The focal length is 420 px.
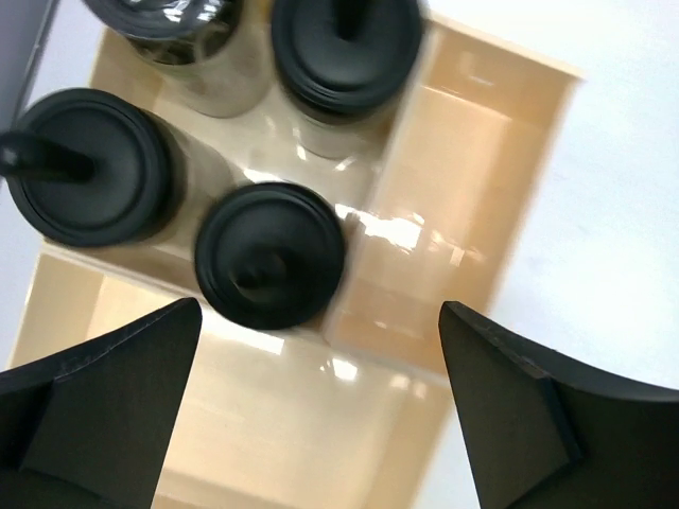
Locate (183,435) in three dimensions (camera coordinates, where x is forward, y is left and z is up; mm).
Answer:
(283, 104, -119)

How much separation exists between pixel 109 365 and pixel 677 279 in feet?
1.140

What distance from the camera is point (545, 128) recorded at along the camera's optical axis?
0.211 metres

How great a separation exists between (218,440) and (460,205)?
0.753 feet

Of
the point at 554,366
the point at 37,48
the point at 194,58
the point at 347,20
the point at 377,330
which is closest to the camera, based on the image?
the point at 554,366

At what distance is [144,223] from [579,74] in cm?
21.0

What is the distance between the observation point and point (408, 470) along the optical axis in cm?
24.1

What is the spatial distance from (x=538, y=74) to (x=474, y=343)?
0.525 ft

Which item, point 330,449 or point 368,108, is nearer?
point 368,108

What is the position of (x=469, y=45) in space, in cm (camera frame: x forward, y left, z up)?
(20.1, -6.6, 10.6)

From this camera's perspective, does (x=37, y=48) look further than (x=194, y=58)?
Yes

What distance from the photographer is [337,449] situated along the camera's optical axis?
28.7 centimetres

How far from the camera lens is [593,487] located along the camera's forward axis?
0.208 ft

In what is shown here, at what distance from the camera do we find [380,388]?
28.4 cm

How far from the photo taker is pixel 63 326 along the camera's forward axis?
0.240 metres

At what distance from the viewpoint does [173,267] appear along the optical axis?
0.236 meters

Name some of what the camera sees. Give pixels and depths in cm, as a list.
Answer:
- pale wooden tray [467, 138]: 27.0 cm

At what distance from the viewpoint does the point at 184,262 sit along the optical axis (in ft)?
0.832
